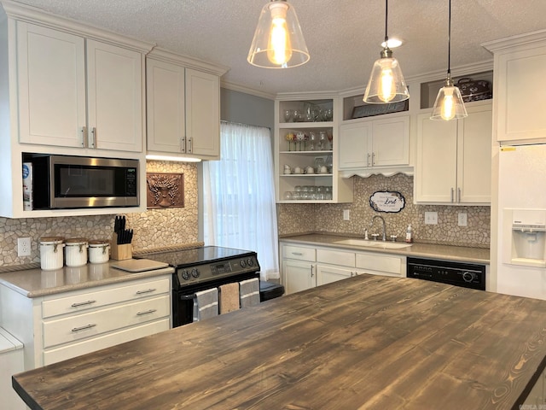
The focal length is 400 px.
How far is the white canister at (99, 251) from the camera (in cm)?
282.0
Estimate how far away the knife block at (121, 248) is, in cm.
298.2
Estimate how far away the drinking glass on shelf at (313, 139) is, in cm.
444.9
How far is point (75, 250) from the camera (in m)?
2.701
